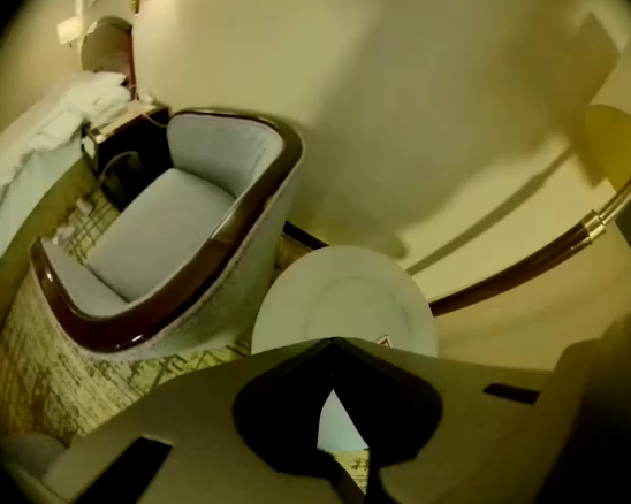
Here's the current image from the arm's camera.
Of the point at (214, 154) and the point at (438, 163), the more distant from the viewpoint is the point at (214, 154).
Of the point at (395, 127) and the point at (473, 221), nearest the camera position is the point at (395, 127).
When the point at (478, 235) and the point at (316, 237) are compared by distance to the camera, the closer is the point at (478, 235).
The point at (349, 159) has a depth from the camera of 57.2 cm.
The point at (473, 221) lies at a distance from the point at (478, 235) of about 8.0 cm.
